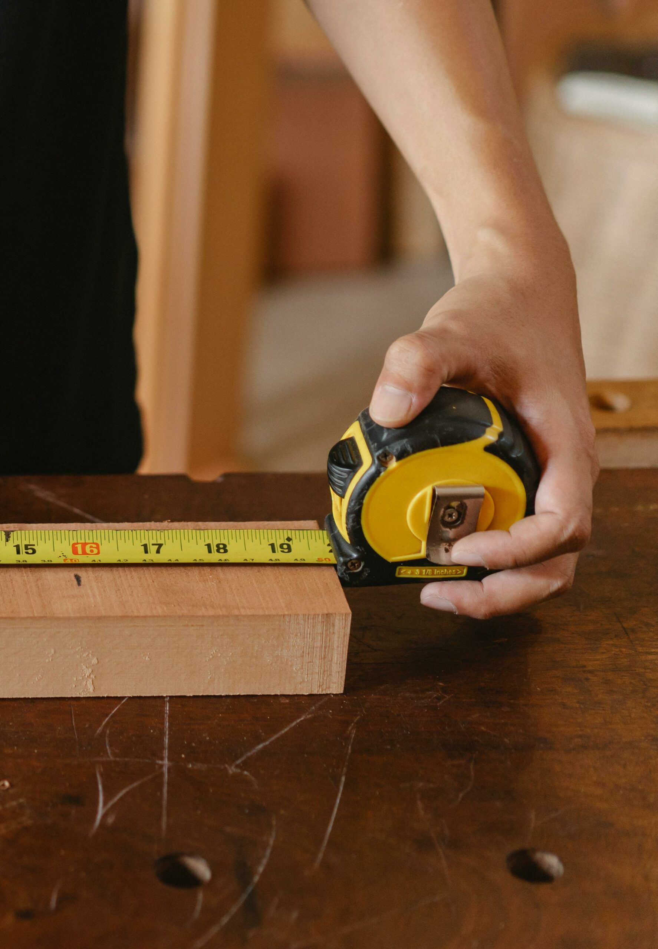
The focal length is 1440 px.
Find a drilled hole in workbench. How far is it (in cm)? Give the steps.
Pixel: (182, 870)
Edges: (154, 868), (212, 874)
Size in the image = sqrt((212 - 154)^2 + (874 - 868)^2) = 58 px
Physical size: about 2.0 cm
Depth = focal length * physical size / size in the image = 1440 * 2.0 / 58 = 49.7 cm
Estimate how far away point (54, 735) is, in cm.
54.5
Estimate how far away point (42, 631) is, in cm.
55.8
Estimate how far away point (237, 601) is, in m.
0.57
